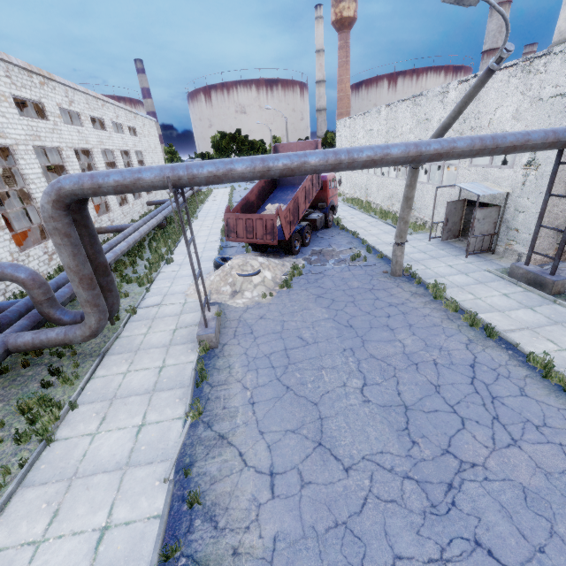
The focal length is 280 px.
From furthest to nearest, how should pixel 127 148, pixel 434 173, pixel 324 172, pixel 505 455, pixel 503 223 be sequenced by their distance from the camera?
pixel 127 148
pixel 434 173
pixel 503 223
pixel 324 172
pixel 505 455

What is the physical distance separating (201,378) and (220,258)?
312 inches

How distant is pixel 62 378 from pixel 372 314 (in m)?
9.69

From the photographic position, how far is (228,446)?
5906 millimetres

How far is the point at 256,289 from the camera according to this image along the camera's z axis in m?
12.1

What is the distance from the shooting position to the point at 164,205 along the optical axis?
30016mm

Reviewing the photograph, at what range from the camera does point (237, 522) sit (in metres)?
4.67

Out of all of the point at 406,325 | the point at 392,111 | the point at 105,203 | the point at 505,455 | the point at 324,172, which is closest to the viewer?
the point at 505,455

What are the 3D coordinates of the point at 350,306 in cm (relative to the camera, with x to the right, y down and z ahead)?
(253, 87, 1056)

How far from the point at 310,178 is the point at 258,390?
12.5 meters

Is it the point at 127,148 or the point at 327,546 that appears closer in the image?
the point at 327,546

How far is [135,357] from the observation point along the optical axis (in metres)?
8.81

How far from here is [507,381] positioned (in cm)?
680

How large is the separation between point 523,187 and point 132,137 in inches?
1443

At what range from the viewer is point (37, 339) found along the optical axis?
814 cm

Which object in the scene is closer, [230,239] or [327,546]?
[327,546]

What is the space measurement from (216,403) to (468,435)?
550 cm

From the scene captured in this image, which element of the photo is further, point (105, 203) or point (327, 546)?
point (105, 203)

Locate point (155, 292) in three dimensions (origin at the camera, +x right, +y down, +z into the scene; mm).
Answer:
(-5955, 433, 13188)

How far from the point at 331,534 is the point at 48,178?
4692 centimetres

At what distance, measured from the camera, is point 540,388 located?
21.5ft

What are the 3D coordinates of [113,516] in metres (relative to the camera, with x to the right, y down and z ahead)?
(-2.94, 4.04, 4.91)

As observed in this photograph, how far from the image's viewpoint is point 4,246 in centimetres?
1366
